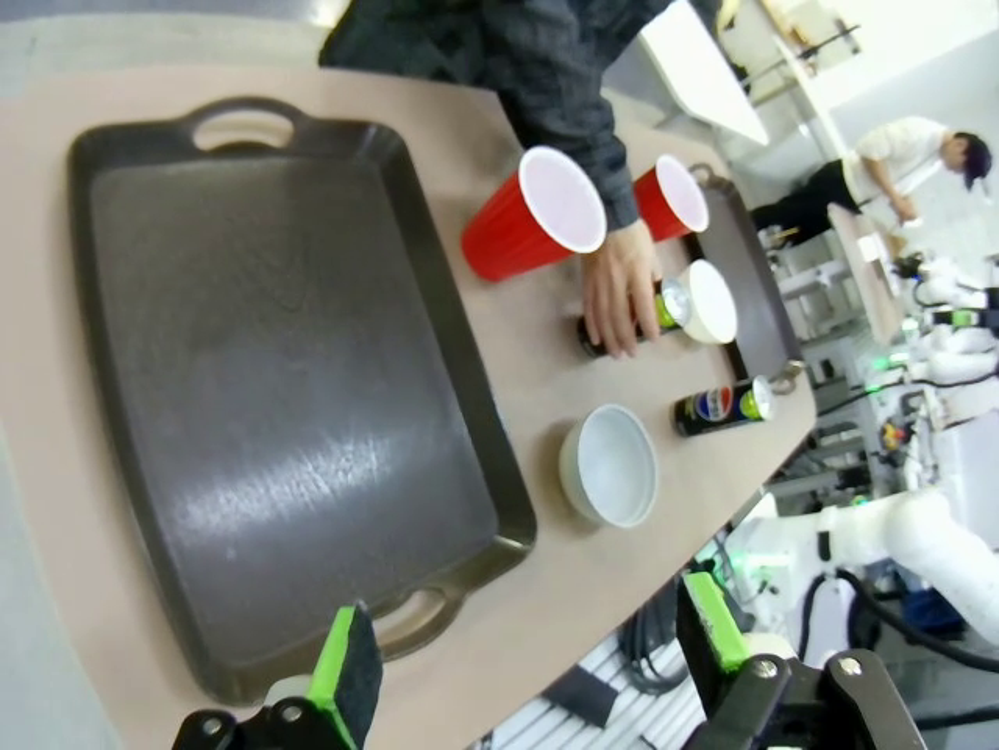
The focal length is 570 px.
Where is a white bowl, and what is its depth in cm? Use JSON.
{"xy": [609, 467], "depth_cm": 55.3}
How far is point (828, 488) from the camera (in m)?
2.374
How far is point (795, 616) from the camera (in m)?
0.949
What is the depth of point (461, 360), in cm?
46.0
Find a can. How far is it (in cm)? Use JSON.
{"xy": [737, 405], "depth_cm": 59.4}
